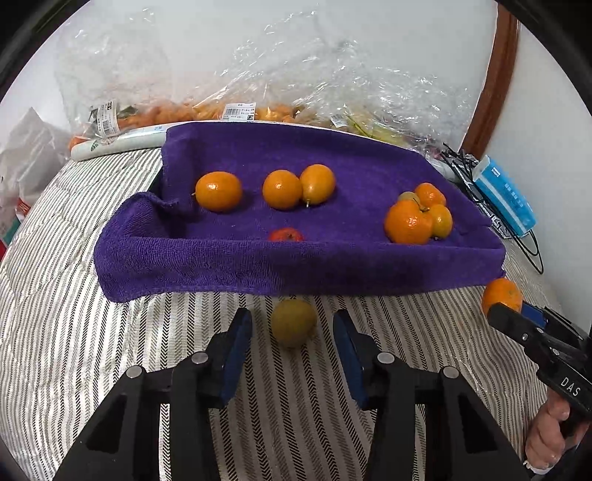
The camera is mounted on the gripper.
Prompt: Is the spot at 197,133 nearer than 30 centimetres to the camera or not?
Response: yes

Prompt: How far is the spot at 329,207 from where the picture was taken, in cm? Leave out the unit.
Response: 19.8

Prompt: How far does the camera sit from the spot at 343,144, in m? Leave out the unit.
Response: 0.269

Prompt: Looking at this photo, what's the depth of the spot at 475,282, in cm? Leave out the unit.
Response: 17.3

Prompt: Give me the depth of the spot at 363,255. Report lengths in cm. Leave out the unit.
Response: 12.5

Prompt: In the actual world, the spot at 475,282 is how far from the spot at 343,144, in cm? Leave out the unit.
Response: 23.1

